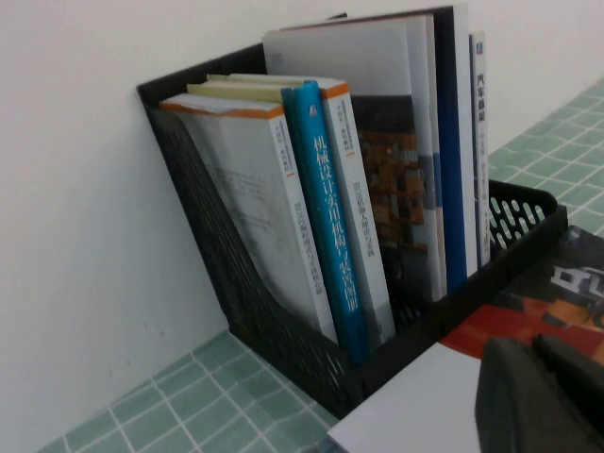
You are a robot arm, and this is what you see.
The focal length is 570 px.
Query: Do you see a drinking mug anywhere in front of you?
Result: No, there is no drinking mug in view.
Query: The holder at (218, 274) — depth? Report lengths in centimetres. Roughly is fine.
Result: 60
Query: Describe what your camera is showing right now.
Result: Several upright books, including a bright blue one with white Chinese characters on its spine, stand in a black mesh holder on a green surface with a grid of pale lines, with a pale wall behind and a white sheet and a dark and red printed item to the right.
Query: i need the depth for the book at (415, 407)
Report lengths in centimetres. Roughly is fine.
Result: 40
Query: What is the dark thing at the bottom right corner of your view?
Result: It looks like part of your own dark gripper.
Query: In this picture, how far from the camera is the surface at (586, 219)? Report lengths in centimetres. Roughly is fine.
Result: 66
